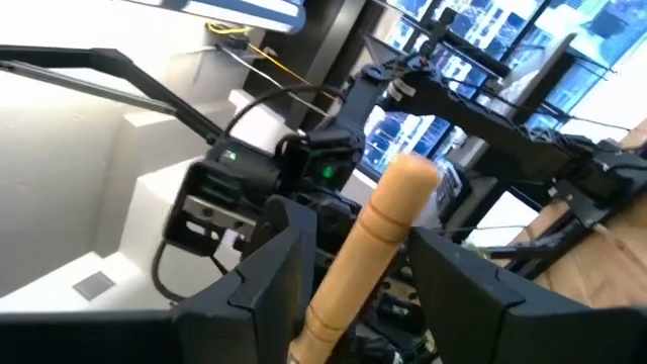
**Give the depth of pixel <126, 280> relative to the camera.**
Looks like 9.4 ft.

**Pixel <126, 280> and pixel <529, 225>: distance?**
Best guess: 10.4 ft.

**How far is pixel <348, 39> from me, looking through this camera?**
10.3 ft or so.

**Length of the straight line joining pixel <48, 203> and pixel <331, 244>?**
Estimated: 9.1 ft.

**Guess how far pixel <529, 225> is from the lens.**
About 2.4 ft.

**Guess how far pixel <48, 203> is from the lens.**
7.2 ft or so.

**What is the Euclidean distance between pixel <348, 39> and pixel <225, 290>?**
It comes to 11.1 ft.

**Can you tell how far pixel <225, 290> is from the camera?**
0.2 ft or so.

